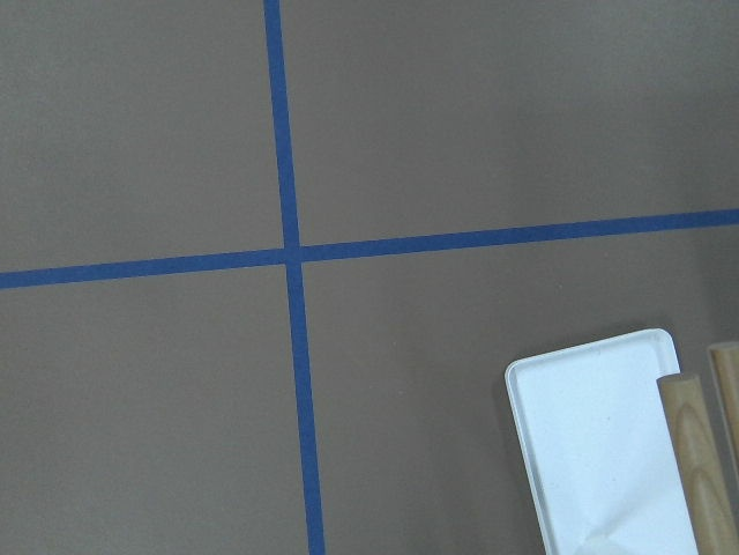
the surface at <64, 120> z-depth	34 cm.
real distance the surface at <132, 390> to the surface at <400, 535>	19 cm.
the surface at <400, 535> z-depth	33 cm.
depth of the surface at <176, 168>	34 cm.
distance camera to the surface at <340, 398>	33 cm.
